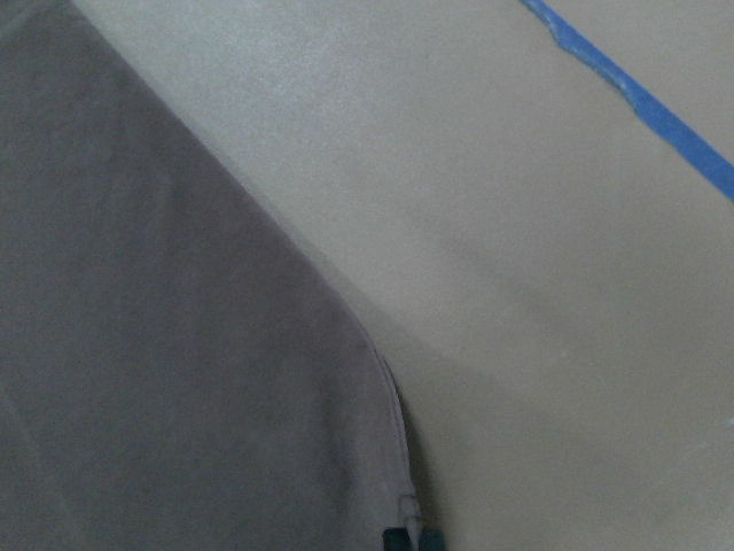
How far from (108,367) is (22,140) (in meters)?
0.110

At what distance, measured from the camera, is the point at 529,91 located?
21.0 cm

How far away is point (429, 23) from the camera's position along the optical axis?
220 mm

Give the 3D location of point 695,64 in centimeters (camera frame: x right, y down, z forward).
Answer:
(12.6, -8.1, 20.4)

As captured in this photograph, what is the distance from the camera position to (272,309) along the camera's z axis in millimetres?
206

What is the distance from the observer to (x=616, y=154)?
20.1 centimetres

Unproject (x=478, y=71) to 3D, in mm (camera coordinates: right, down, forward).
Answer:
(45, -82, 214)

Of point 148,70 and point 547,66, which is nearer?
point 547,66

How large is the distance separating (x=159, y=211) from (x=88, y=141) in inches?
1.88

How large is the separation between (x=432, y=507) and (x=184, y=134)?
17.7 cm

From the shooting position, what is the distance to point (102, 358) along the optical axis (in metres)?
0.211

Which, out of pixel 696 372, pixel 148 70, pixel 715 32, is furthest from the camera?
pixel 148 70

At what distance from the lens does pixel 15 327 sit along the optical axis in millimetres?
217

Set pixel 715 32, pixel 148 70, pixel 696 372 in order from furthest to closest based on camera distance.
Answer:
pixel 148 70 > pixel 715 32 > pixel 696 372

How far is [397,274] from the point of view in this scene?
0.203m

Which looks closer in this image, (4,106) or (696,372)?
(696,372)

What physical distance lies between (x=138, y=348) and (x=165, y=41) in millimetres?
134

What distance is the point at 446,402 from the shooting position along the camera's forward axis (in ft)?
0.633

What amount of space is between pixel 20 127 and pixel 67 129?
0.89 inches

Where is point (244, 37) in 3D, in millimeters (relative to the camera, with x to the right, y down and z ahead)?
(-54, -102, 230)

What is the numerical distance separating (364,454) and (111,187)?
0.150 metres

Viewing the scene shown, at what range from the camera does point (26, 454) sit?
0.207 metres

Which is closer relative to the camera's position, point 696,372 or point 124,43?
point 696,372
